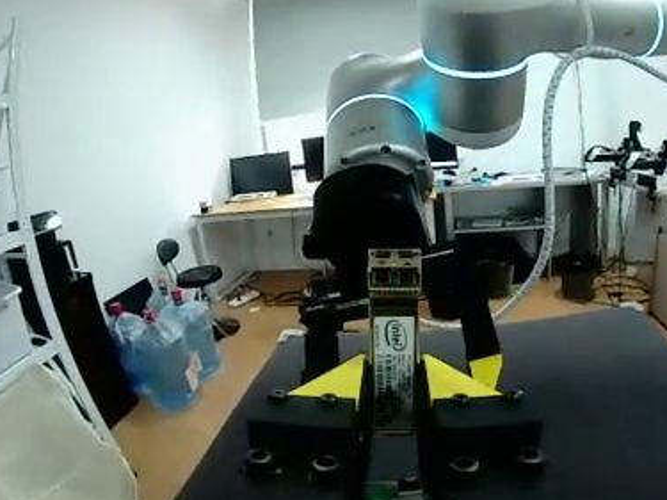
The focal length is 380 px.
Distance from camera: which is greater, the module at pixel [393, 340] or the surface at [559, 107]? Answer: surface at [559, 107]
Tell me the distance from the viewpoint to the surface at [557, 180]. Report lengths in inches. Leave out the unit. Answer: 82.6
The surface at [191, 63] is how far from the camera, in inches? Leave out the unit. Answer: 104.2
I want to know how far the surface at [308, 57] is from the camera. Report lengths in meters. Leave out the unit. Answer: 2.867
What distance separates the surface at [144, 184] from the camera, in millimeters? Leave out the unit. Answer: 2314
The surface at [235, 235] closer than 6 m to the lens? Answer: yes
